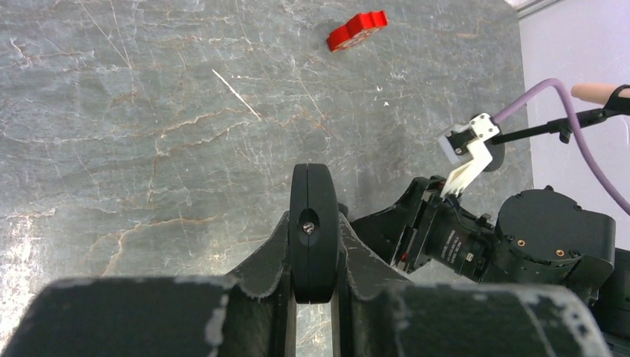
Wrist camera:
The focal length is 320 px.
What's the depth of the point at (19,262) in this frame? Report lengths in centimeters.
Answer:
About 22.9 centimeters.
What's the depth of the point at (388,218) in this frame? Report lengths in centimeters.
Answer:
About 34.9 centimeters.
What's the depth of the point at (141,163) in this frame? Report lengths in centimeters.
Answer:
About 28.1 centimeters.
